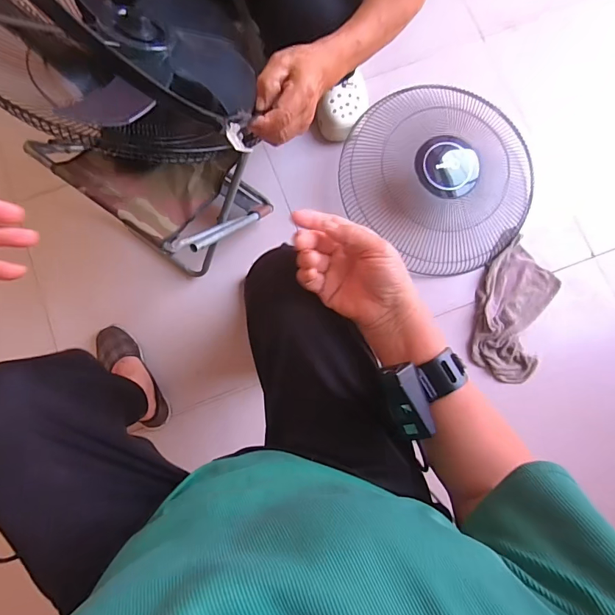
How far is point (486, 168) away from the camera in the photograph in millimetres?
895

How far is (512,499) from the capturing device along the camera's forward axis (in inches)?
11.58

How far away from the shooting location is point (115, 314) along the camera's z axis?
0.908 meters

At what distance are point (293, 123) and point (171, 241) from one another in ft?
0.859

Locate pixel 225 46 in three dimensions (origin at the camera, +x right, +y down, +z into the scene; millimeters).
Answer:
(-113, -352, 574)

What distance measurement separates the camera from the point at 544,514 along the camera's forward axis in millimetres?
271

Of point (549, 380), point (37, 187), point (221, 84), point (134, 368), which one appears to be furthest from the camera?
point (549, 380)

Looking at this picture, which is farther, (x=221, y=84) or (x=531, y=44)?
(x=531, y=44)

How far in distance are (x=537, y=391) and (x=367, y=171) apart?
0.887 meters

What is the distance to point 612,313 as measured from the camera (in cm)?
97.6

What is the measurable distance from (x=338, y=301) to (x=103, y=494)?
1.081ft

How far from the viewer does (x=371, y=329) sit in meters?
0.405

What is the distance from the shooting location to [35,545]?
399mm

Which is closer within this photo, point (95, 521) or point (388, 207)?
point (95, 521)

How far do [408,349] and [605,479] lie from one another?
1.137m

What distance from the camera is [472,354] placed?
0.877 m

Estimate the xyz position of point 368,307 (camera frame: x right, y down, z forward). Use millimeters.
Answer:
(57, 2, 398)

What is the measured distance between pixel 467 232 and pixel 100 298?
81.7 centimetres

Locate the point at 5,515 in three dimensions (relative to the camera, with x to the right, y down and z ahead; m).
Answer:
(-0.311, 0.214, 0.392)

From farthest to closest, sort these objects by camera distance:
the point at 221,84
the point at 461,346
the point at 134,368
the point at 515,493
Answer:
1. the point at 461,346
2. the point at 134,368
3. the point at 221,84
4. the point at 515,493

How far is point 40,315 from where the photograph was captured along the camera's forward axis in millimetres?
884

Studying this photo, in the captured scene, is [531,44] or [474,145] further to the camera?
[531,44]

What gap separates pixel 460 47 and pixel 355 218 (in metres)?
0.475
